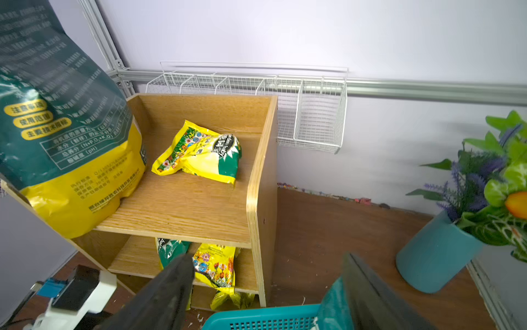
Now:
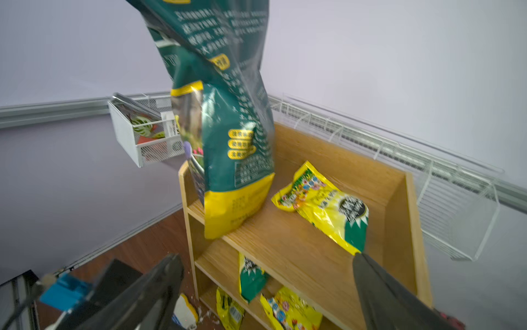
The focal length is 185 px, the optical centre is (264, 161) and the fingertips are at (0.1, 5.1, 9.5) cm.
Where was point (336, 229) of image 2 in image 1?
[211, 169]
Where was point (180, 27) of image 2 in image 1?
out of view
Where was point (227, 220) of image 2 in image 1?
[83, 208]
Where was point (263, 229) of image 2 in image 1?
[145, 201]
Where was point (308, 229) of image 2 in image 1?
[195, 181]
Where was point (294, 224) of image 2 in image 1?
[181, 183]
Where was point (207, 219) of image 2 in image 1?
[48, 217]
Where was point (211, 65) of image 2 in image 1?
out of view
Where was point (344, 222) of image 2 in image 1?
[217, 159]
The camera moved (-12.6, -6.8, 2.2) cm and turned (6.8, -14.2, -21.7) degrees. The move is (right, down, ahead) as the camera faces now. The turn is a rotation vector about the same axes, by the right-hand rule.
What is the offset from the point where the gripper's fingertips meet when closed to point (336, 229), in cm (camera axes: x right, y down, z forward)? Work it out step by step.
Match in image 1: (211, 169)
Lens distortion: small
Corrected for the turn = (211, 169) rotated by (-6.8, 14.2, 21.7) degrees = (254, 179)
Parallax in x = 254 - 336 = -82 px
Pixels from centre = 254 - 264 = -10 px
Depth = (focal length × move right - pixels from centre × move ahead) / parallax = (185 × (-12.6) - (-10) × 2.2) / (-82) = (-2331 - (-22)) / (-82) = -2309 / (-82) = 28.2 cm
Right of the camera ≈ 11.0 cm
Down from the camera ≈ 9.7 cm
Offset = (right, down, depth) - fingertips = (11.0, 9.7, 28.2) - (0.1, 5.1, 9.5) = (10.9, 4.6, 18.7) cm
Is that point where the fingertips would close? no
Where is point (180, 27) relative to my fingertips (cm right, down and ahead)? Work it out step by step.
Match in image 1: out of view, so can't triangulate
Depth by eye ≈ 12.9 cm
Right of the camera ≈ -5.9 cm
Down from the camera ≈ -8.7 cm
Offset = (right, down, depth) - fingertips = (-5.9, -8.7, 12.9) - (0.1, 5.1, 9.5) = (-6.0, -13.8, 3.4) cm
Is that point where the fingertips would close? no
